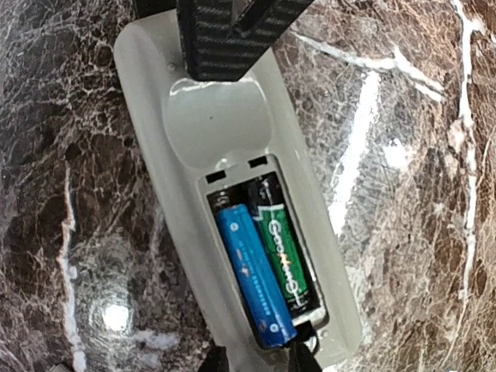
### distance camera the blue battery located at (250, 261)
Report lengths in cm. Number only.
9.5

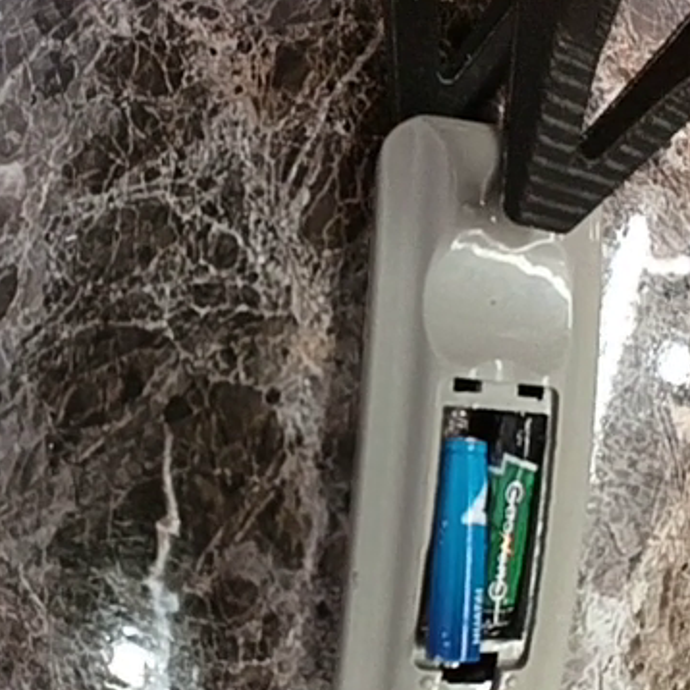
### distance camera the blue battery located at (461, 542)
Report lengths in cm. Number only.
11.7

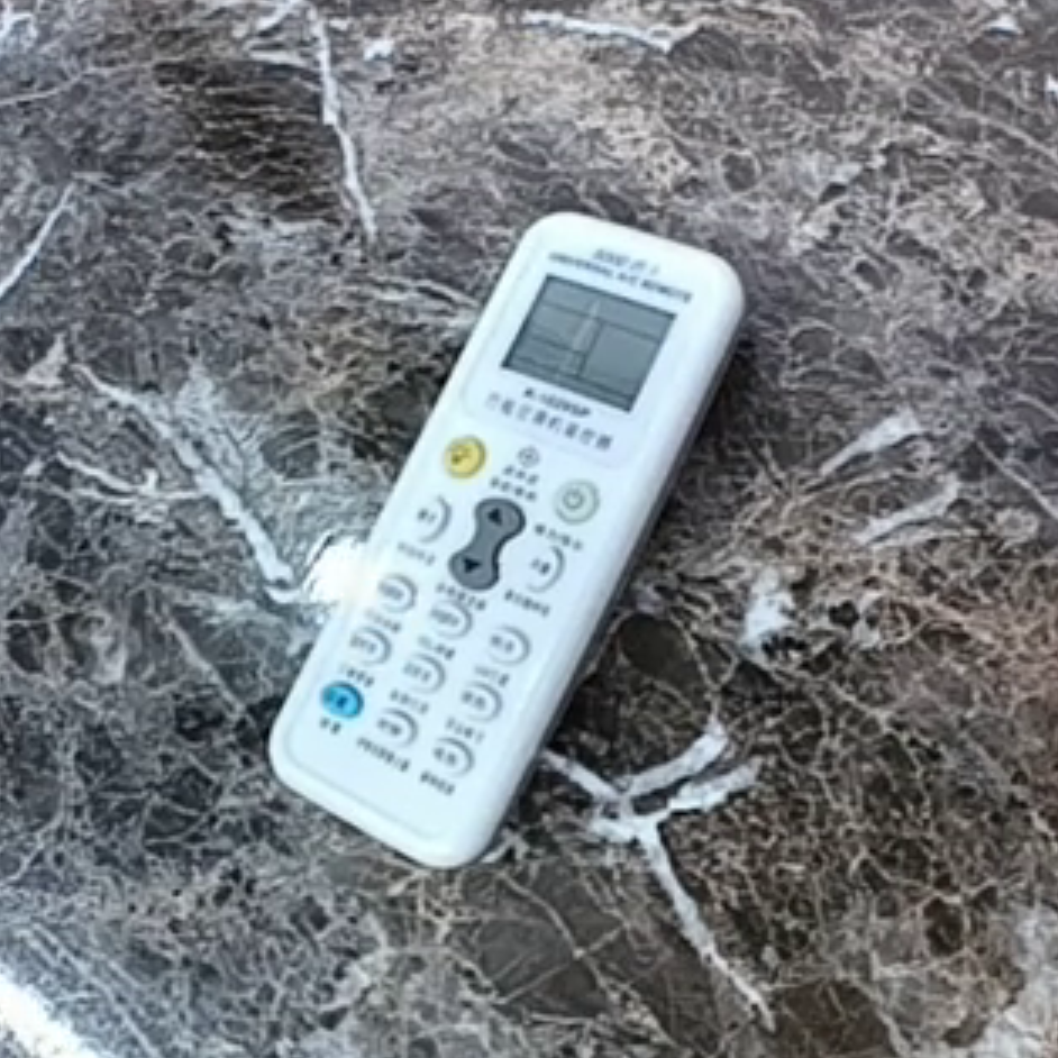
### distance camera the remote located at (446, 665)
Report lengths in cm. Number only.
21.5

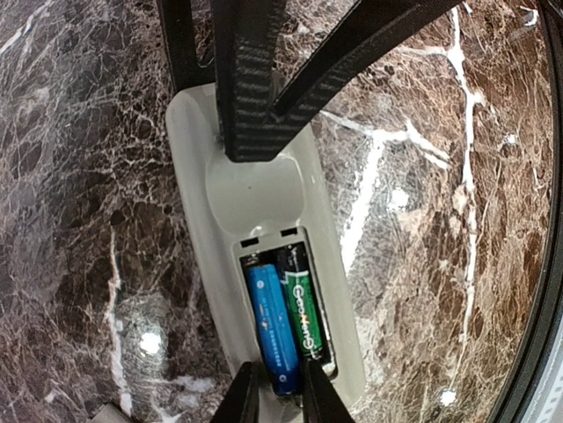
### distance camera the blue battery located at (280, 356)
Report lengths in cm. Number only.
8.8

